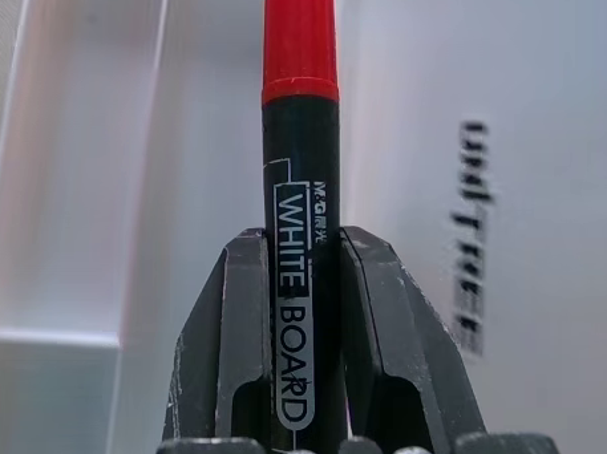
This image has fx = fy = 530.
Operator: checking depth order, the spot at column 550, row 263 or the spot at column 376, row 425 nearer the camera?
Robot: the spot at column 376, row 425
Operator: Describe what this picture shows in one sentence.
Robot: A dark two-jawed gripper holds a black whiteboard marker with a red cap over a blurry, pale background with some black lettering on the right.
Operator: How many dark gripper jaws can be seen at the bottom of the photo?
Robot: Two jaws
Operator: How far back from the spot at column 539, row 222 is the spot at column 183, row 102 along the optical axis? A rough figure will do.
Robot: 0.05 m
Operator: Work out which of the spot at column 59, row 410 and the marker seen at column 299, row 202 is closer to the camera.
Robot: the marker seen at column 299, row 202
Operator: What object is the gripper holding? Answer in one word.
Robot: Marker
